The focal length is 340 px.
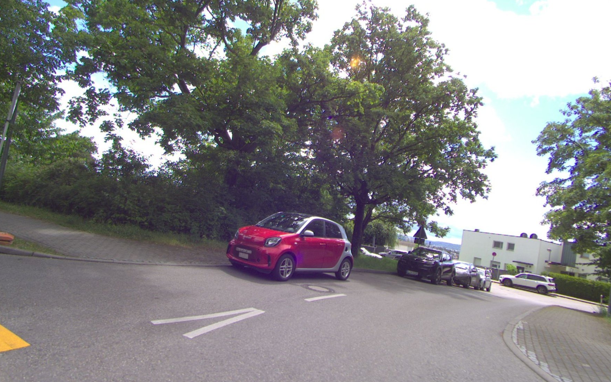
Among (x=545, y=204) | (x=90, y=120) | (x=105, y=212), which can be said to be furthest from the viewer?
(x=545, y=204)

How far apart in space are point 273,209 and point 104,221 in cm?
729

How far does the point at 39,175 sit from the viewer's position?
1202cm

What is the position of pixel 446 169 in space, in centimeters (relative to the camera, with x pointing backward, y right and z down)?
(-1935, 793, -112)

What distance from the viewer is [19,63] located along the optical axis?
9279mm

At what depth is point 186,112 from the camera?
9332 millimetres

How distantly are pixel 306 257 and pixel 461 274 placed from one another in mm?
13536

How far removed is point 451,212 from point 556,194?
6.67m

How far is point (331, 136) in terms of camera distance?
19.6 metres

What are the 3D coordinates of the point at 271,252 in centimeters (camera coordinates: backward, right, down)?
(-721, -73, 124)

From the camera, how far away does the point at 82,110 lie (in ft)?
38.9

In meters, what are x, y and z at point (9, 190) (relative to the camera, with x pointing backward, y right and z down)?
(-11.95, -10.33, -0.01)

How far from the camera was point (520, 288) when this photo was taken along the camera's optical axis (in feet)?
110

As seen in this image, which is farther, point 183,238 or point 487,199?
point 487,199

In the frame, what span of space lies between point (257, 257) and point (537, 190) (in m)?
21.0

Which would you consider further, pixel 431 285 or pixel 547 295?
pixel 547 295

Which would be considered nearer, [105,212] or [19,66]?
[19,66]

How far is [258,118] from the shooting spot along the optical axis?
33.8ft

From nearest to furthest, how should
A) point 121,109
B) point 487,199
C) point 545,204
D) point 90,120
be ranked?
point 90,120
point 121,109
point 487,199
point 545,204

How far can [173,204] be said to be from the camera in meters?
11.5

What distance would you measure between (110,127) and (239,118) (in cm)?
566

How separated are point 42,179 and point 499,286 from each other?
35.1 metres

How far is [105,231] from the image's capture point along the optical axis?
30.7 ft
